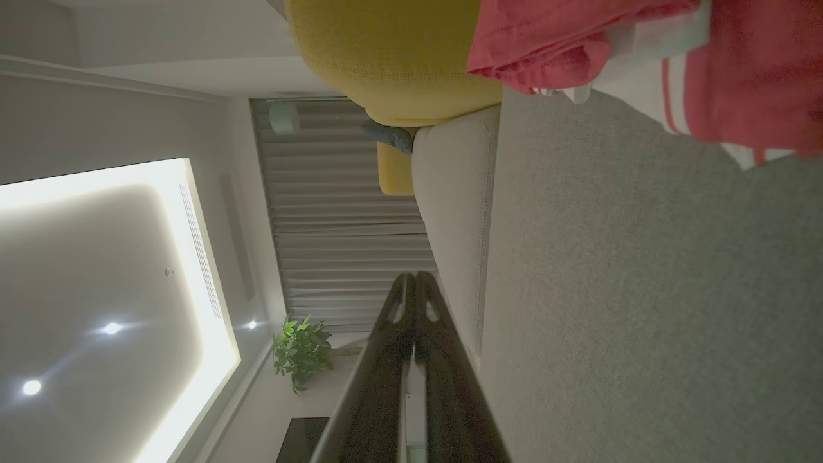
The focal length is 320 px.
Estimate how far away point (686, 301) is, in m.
0.13
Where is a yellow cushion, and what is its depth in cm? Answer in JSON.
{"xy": [384, 47], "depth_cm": 45.4}
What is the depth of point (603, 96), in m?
0.17
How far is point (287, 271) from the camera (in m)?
4.07
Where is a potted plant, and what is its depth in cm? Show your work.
Position in the image: (301, 344)
Endpoints: (276, 369), (324, 331)
Span in pixels = √((324 - 276)² + (369 - 331)²) = 61 px
Physical span ≈ 66.7 cm
Distance from the camera = focal length · physical span / span in pixels = 320 · 66.7 / 61 = 349.9 cm
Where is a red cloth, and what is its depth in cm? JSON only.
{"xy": [541, 47], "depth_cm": 13.7}
